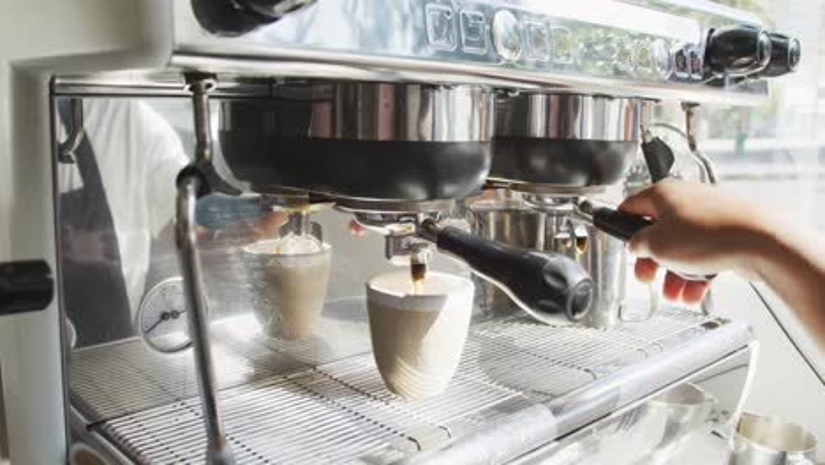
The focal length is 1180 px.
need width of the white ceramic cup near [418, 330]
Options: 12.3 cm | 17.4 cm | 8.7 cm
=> 8.7 cm
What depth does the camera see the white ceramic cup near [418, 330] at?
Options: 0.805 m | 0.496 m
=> 0.805 m
